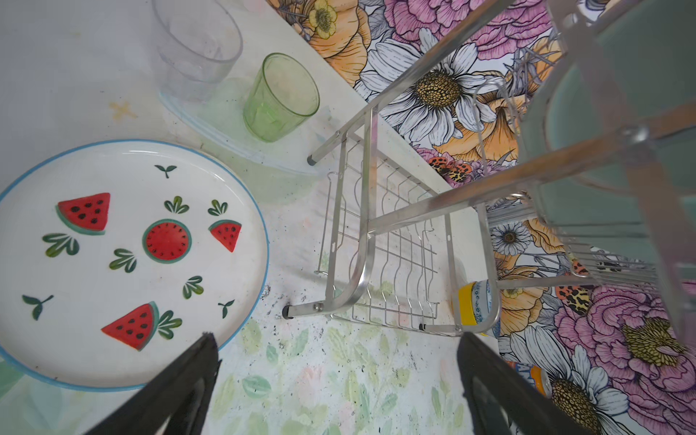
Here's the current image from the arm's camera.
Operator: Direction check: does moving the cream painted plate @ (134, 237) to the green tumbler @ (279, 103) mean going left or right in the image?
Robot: Right
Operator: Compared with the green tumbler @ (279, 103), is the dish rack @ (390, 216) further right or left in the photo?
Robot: Right
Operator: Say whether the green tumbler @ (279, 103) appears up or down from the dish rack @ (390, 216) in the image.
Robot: Up
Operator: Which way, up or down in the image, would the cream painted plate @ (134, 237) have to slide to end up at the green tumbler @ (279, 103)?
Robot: Up
